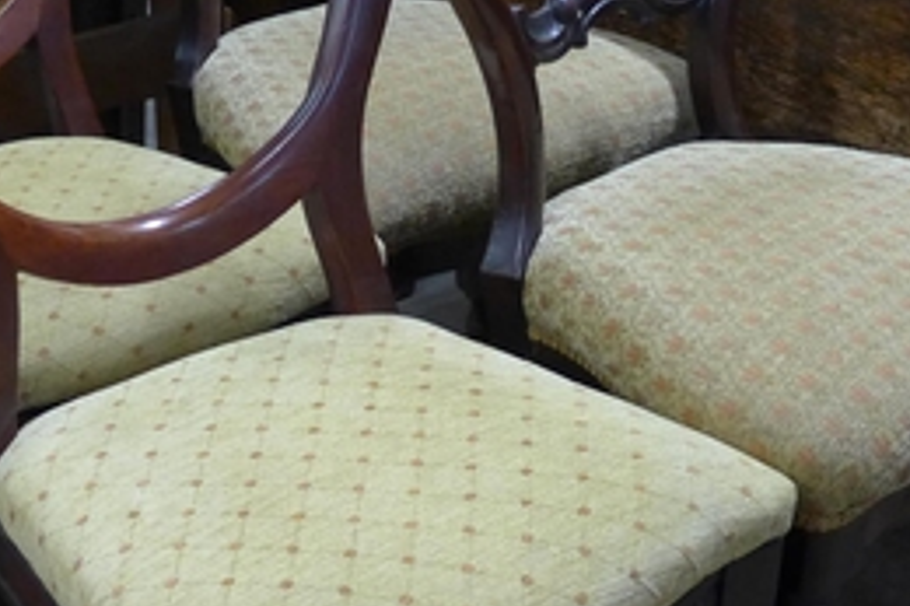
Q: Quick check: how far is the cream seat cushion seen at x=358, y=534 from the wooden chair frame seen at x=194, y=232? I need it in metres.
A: approx. 0.28m
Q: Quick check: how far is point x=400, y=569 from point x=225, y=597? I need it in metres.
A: approx. 0.10m
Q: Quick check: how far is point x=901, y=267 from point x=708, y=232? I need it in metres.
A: approx. 0.14m
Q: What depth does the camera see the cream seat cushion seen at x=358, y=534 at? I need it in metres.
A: approx. 1.41m
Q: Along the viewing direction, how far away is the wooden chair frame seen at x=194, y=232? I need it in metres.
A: approx. 1.59m
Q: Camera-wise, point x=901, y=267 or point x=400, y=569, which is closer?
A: point x=400, y=569
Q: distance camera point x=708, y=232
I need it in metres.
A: approx. 1.71m
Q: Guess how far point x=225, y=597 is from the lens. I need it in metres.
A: approx. 1.38m
